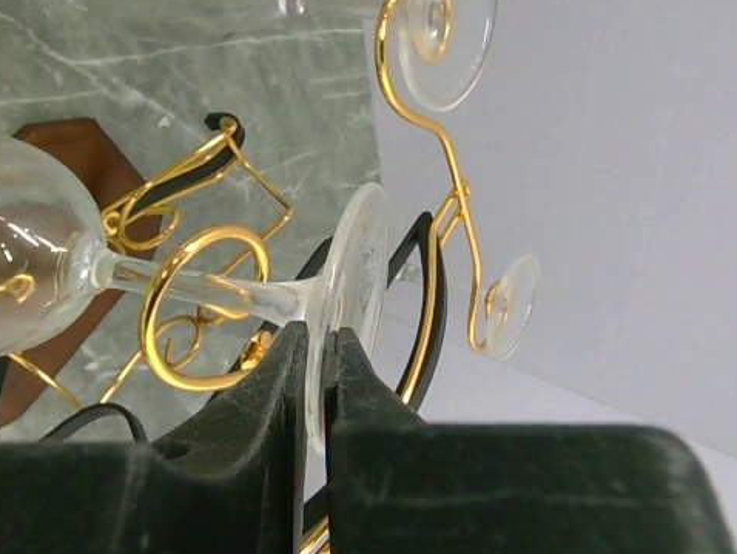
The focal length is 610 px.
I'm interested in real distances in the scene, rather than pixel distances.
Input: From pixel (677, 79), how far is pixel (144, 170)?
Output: 411mm
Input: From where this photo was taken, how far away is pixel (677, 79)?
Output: 464mm
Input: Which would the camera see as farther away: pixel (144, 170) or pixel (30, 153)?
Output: pixel (144, 170)
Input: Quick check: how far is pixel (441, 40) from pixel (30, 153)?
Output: 153mm
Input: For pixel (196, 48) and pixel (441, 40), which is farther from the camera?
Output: pixel (196, 48)
